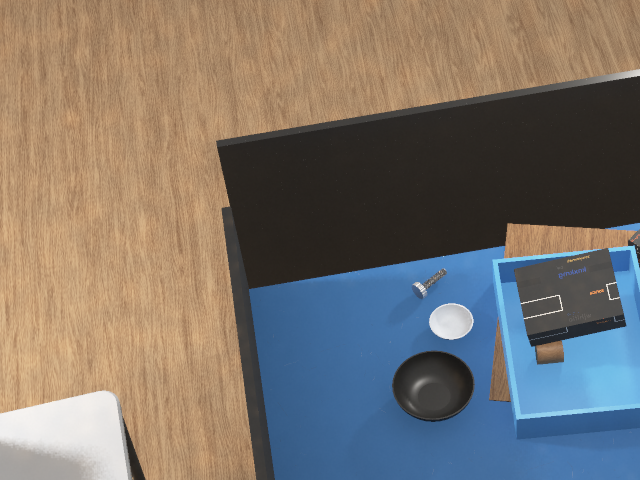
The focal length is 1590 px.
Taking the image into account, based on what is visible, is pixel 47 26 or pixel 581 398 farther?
pixel 47 26

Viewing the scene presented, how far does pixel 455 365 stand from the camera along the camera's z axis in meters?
3.272

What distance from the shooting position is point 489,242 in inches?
155.65

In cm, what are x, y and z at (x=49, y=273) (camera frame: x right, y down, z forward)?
(-74.9, 9.3, 440.3)

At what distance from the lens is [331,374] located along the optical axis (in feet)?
10.904

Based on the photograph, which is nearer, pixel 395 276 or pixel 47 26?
pixel 395 276

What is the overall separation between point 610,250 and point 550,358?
28.3 cm

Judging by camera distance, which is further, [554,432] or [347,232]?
[347,232]

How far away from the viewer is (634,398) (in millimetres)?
3208

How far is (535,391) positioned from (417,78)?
1692 mm

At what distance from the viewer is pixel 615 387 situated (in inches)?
127.13

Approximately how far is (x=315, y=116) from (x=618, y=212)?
3.601 feet

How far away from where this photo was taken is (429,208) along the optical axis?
382.0 cm

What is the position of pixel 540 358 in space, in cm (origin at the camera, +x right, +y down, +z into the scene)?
(45.1, 24.2, 325.1)

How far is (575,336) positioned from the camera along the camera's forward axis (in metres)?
3.241

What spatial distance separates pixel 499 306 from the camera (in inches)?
129.72

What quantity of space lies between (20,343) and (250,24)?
1309 mm
